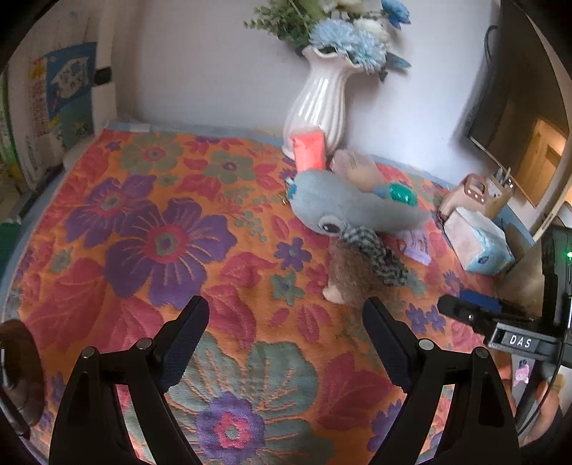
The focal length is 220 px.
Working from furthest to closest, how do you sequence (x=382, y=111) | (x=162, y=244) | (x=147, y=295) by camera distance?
(x=382, y=111) > (x=162, y=244) > (x=147, y=295)

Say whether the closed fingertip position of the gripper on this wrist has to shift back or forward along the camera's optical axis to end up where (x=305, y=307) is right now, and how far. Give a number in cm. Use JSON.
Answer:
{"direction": "forward", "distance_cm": 2.3}

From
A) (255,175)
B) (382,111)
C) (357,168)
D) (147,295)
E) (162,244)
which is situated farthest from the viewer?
(382,111)

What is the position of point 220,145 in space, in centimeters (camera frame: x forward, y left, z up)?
(28.9, 9.0, 13.5)

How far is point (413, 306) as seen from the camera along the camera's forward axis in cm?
17.4

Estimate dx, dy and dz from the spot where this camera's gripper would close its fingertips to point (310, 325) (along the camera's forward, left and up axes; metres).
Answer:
(0.014, -0.020, -0.026)

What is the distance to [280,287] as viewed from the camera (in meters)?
0.16

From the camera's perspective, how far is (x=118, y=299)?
4.68 inches

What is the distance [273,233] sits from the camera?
0.20m

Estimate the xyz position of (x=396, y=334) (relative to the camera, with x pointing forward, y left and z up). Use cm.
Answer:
(7.4, -4.6, -3.9)

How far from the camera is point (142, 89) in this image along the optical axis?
27.0 centimetres

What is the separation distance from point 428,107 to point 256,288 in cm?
52.7

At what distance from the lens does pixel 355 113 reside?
37.3 cm

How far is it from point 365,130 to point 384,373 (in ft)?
1.45

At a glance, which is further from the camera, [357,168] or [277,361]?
[357,168]

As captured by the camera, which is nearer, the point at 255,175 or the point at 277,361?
the point at 277,361

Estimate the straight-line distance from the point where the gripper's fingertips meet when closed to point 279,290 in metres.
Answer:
0.03

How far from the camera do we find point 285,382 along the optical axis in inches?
4.46

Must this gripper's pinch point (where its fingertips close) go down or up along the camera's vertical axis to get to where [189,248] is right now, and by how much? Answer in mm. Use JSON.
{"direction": "up", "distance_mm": 27}

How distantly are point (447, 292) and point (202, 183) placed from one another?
0.31m

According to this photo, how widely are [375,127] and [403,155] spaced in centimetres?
11.6

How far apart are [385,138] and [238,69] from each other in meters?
0.34

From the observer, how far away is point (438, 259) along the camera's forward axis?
233mm

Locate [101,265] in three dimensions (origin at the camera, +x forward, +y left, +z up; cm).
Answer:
(13.1, 14.5, -2.1)

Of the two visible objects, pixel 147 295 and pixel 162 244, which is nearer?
pixel 147 295

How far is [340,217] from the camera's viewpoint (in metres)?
0.17

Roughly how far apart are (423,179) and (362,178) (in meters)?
0.29
